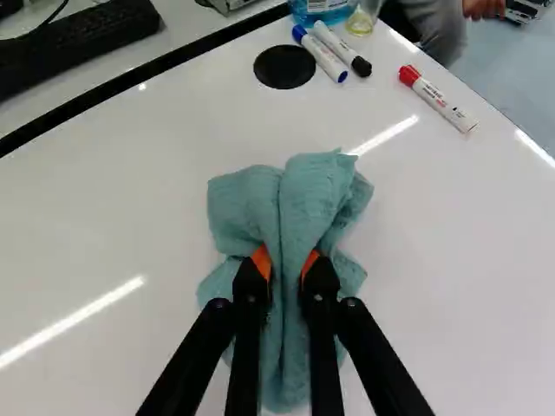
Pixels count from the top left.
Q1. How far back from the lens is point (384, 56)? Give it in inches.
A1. Point (384, 56) sits about 12.0 inches away.

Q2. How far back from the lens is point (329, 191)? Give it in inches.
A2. Point (329, 191) sits about 5.4 inches away.

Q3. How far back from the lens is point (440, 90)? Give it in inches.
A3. Point (440, 90) sits about 11.1 inches away.

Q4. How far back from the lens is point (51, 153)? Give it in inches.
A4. Point (51, 153) sits about 10.2 inches away.

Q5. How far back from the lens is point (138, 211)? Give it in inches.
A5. Point (138, 211) sits about 9.1 inches away.

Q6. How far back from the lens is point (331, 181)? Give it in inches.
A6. Point (331, 181) sits about 5.5 inches away.

